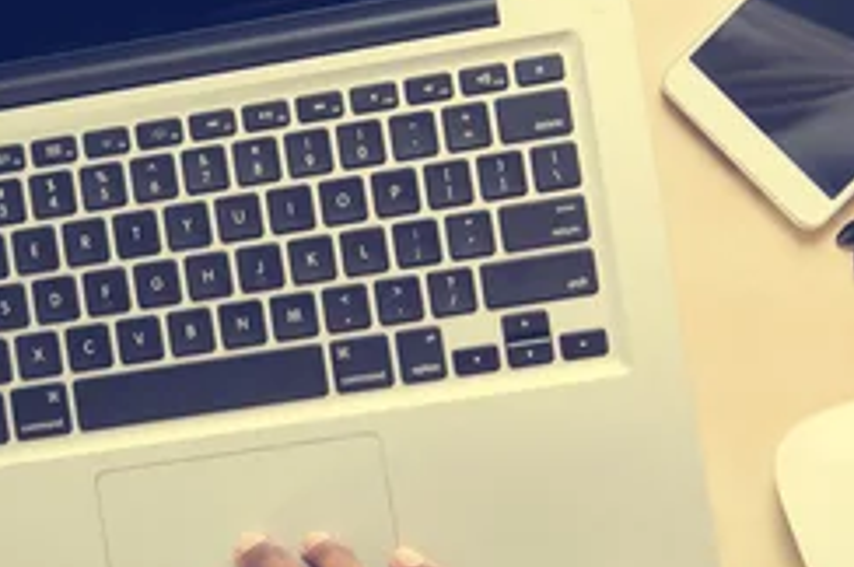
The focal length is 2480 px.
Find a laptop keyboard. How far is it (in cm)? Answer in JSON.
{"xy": [218, 264], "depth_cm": 87.6}
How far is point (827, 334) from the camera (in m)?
0.888
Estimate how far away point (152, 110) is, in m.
0.880
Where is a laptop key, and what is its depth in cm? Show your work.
Pixel: (201, 386)
Endpoints: (78, 404), (327, 369)
Span in pixels = √((327 − 78)² + (404 − 369)²) = 251 px
True span ≈ 8.9 cm
Distance from the camera = focal length × true span / span in pixels = 2480 × 8.9 / 251 = 87.9 cm
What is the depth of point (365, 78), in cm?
87.1
